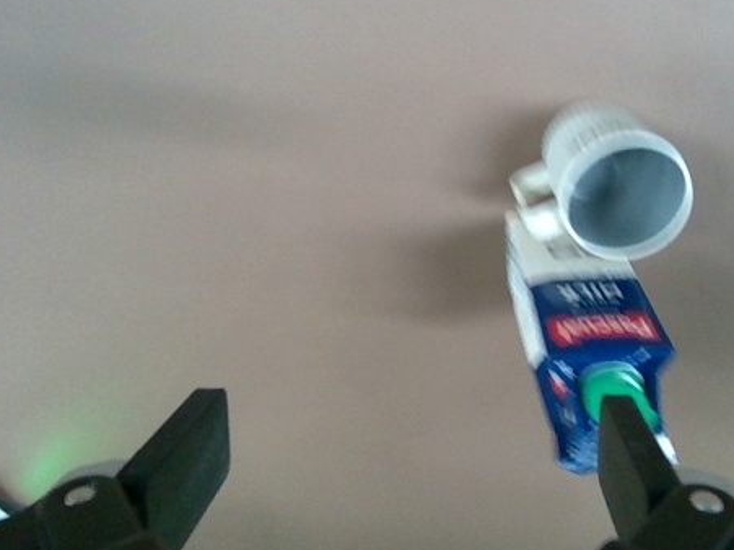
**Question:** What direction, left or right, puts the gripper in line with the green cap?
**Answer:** right

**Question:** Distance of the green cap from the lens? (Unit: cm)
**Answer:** 33.1

